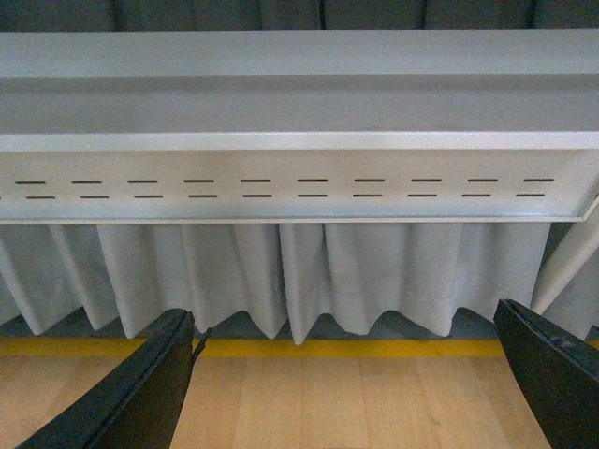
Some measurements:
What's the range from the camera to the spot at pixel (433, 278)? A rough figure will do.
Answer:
around 72 cm
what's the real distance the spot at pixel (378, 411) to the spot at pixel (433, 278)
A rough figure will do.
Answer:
around 27 cm
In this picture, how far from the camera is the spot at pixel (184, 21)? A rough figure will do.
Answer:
around 59 cm
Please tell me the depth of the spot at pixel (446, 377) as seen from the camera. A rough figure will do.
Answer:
around 76 cm
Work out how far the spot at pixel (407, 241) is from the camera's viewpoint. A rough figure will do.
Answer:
around 74 cm
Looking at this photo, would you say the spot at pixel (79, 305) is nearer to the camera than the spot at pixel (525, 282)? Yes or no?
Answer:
no
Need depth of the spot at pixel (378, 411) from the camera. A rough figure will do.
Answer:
around 70 cm
